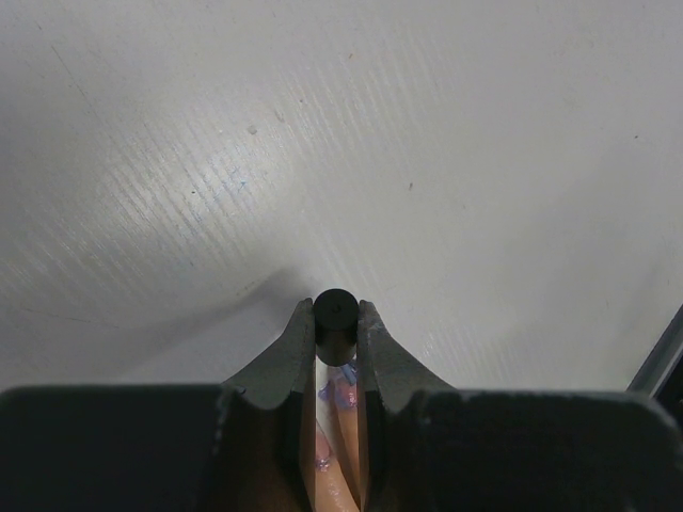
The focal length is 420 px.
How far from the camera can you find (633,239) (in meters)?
0.31

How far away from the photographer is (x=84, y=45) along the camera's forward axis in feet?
0.38

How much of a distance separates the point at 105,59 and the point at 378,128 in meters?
0.10

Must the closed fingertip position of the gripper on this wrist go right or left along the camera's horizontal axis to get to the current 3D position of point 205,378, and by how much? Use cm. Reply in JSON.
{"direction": "left", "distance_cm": 4.7}

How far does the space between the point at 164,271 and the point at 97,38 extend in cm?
7.0

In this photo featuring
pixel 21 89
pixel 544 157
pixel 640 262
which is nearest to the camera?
pixel 21 89

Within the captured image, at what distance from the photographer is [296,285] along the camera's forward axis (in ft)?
0.53

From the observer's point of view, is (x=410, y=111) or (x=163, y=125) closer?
(x=163, y=125)

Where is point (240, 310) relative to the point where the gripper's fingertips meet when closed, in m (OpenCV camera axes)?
(-0.036, 0.000, 0.002)

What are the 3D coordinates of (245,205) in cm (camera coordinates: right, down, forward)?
(-3.4, -2.0, 14.7)

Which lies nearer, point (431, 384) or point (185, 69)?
point (431, 384)

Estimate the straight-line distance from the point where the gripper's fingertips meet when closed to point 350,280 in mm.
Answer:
28

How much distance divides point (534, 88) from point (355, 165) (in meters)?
0.12

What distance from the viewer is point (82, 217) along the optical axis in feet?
0.40

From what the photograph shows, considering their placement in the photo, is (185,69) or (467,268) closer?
(185,69)

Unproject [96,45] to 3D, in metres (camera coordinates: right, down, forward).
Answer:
(-0.070, -0.062, 0.118)

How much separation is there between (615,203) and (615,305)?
0.08 metres

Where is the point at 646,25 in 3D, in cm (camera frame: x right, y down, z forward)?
(20.3, -15.9, 27.8)

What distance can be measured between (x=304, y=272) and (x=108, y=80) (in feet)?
0.29

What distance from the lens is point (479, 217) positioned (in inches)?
8.40

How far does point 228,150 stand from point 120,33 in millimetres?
44

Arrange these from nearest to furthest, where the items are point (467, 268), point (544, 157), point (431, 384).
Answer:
point (431, 384) → point (467, 268) → point (544, 157)

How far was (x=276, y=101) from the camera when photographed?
14.8 centimetres

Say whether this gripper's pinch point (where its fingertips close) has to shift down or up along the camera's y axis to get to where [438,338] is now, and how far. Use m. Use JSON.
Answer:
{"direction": "down", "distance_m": 0.021}

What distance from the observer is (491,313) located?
0.23 meters

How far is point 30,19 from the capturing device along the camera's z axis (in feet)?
0.36

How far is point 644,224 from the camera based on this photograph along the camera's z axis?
315 millimetres
